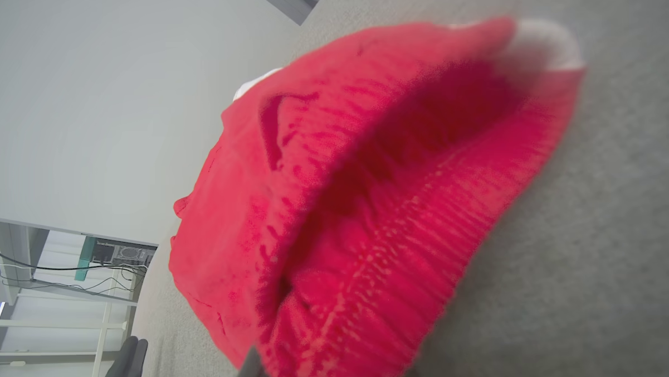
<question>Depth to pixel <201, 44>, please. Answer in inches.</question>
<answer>18.5 in</answer>
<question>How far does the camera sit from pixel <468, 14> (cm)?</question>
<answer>10.4 cm</answer>
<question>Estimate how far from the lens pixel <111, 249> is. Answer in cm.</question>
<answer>98.7 cm</answer>
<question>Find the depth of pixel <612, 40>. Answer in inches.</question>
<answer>2.6 in</answer>
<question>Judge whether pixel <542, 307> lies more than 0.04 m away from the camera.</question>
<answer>yes</answer>
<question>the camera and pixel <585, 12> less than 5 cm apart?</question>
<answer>no</answer>
